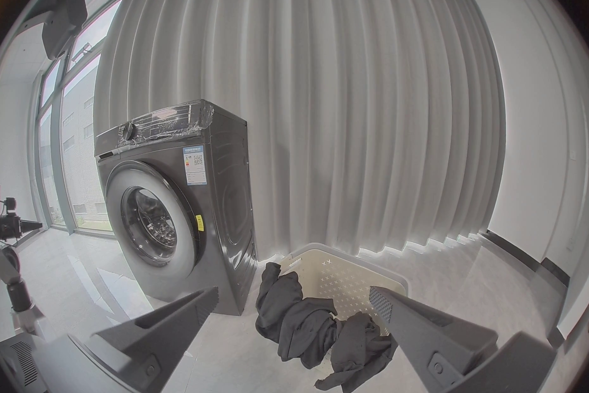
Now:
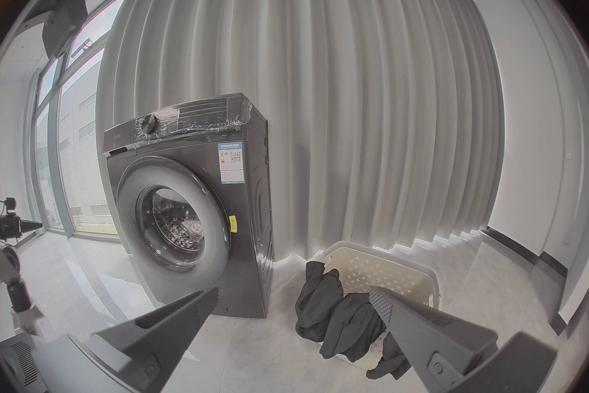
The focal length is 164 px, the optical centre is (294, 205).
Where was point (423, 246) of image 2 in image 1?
[416, 249]
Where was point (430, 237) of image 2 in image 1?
[424, 240]
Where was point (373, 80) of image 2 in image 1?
[358, 77]
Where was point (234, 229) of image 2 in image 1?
[201, 228]
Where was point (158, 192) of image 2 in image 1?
[142, 192]
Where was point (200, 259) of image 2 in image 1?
[173, 255]
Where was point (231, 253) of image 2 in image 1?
[199, 251]
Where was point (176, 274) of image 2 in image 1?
[154, 268]
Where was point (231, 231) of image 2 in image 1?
[198, 229]
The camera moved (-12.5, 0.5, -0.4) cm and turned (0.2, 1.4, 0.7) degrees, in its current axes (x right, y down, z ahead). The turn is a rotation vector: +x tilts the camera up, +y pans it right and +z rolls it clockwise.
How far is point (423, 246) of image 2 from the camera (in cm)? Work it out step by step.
In image 1: (416, 249)
Lens distortion: too large to triangulate
Depth ≈ 109.4 cm
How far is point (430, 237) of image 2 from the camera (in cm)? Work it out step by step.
In image 1: (424, 240)
Lens distortion: too large to triangulate
Depth ≈ 108.1 cm
